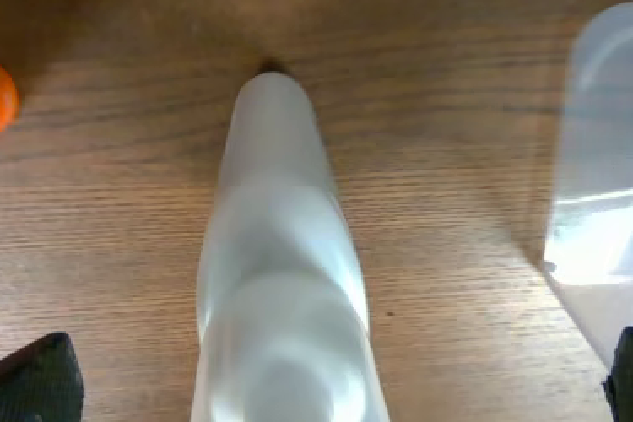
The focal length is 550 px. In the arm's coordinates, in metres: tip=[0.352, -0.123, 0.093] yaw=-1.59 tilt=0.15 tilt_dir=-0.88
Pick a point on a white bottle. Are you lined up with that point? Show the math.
White bottle: at (321, 416)
Going straight down, the gripper lands at: (315, 162)
Gap right in the picture ≈ -0.005 m
Gap up in the picture ≈ 0.003 m
Picture right, in the arm's axes = (cos(yaw), sin(yaw)) = (cos(-1.59), sin(-1.59)) = (-0.019, -1.000)
Picture up, in the arm's axes = (-sin(yaw), cos(yaw)) = (1.000, -0.019)
Move = gap right × picture right + gap up × picture up = -0.005 × (-0.019, -1.000) + 0.003 × (1.000, -0.019) = (0.003, 0.005) m
Target = tip + move = (0.352, -0.123) + (0.003, 0.005) = (0.355, -0.118) m
Distance to move = √(0.003² + 0.005²) = 0.006 m
Lined up (within 0.02 m)? 0.006 < 0.02, so yes
